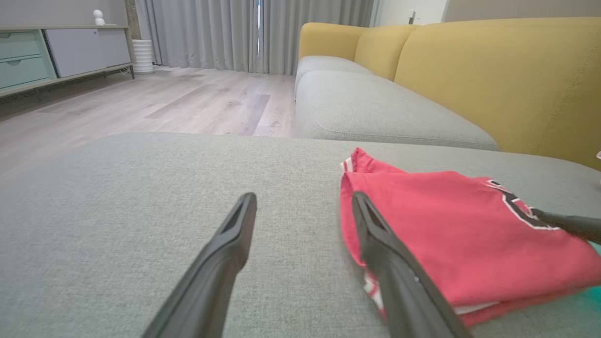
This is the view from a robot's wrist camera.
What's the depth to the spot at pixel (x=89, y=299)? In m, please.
0.156 m.
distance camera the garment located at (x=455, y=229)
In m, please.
0.197 m.
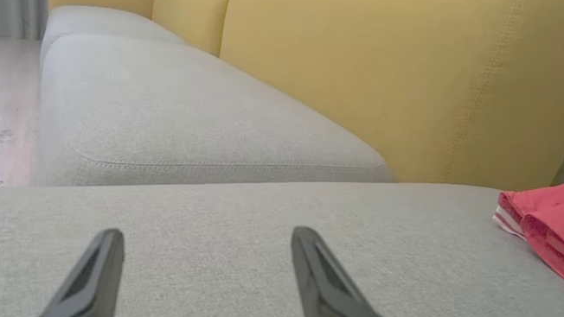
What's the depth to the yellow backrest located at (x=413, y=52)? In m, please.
0.805 m.
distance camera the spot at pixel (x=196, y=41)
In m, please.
1.768 m.
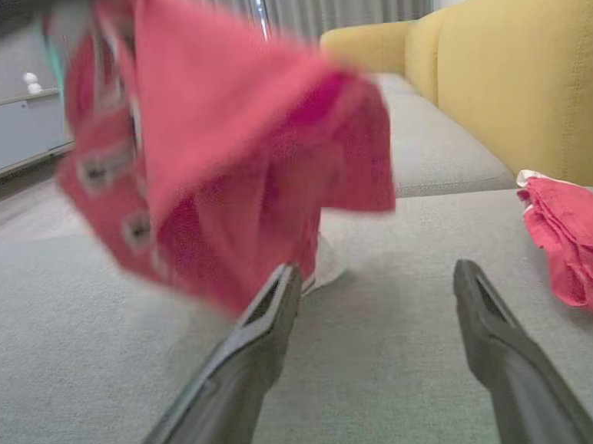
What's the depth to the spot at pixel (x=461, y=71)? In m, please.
1.082 m.
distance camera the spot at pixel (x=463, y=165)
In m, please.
0.638 m.
